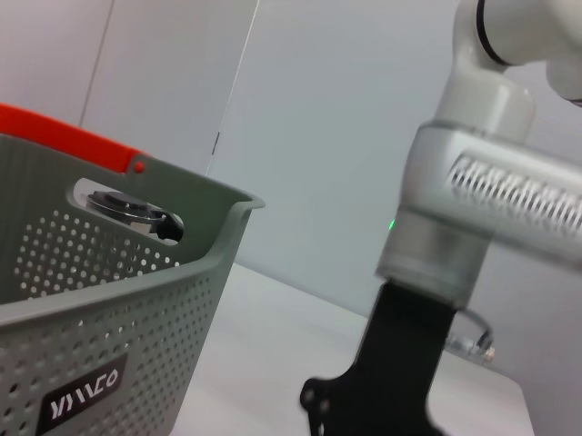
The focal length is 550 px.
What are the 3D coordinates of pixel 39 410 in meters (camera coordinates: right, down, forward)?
(-0.102, 0.078, 0.232)

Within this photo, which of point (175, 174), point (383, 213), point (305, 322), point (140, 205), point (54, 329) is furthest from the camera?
point (383, 213)

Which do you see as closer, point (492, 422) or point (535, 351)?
point (492, 422)

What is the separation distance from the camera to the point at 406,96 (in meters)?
0.893

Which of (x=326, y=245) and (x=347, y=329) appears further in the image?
(x=326, y=245)

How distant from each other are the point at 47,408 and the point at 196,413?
25.2 centimetres

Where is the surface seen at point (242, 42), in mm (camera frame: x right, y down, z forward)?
(-76, -317, 981)

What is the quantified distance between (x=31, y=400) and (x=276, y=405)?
33.3cm

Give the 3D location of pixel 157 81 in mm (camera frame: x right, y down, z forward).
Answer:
(-203, -224, 885)

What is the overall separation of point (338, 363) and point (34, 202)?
1.300 feet

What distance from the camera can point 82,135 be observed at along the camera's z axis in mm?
471

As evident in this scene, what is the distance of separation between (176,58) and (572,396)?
2.640 feet

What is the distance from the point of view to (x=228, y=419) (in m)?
0.481

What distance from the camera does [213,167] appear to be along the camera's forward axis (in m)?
1.006

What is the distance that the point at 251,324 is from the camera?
0.716 metres

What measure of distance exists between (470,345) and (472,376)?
74mm

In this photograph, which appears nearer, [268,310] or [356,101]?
[268,310]

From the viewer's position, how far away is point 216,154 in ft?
3.283

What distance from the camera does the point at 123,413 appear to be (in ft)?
1.002

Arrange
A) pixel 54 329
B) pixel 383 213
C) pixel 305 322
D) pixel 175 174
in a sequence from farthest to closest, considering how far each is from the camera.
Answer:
pixel 383 213
pixel 305 322
pixel 175 174
pixel 54 329

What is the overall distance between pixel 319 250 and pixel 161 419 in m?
0.601

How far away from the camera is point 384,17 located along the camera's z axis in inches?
35.13

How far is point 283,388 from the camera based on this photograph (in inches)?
22.45
